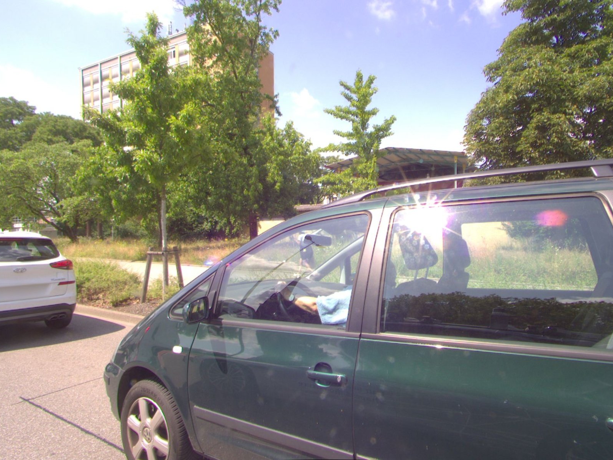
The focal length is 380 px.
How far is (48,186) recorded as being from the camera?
105ft

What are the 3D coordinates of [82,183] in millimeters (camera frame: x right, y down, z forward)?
(-10490, -2079, 18287)

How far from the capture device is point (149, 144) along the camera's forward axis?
7960 millimetres

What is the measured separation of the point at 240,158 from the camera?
9111 millimetres

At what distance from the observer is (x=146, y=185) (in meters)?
7.97

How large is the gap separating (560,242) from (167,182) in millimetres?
7464

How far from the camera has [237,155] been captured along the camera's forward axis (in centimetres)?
914

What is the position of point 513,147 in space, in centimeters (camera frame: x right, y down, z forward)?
(767, -295, 1358)

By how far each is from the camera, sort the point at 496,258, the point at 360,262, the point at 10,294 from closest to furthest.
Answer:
the point at 496,258
the point at 360,262
the point at 10,294

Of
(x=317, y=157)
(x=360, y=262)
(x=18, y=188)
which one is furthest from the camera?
(x=18, y=188)

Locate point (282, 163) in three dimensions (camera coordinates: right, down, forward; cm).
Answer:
(-109, -303, 1808)

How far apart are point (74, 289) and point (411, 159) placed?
46161 mm

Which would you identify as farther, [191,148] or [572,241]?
[191,148]

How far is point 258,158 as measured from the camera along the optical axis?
1997 centimetres

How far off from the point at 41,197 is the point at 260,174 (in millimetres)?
20839

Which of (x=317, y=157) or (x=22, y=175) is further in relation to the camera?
(x=22, y=175)

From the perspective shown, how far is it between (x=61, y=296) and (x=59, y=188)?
31.7 meters

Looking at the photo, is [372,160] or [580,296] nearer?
[580,296]

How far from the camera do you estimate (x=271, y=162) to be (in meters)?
19.6

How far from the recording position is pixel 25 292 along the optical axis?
18.8 ft

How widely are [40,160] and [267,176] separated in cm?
1753

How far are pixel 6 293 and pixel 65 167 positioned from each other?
1199 inches

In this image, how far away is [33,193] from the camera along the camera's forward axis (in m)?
27.7
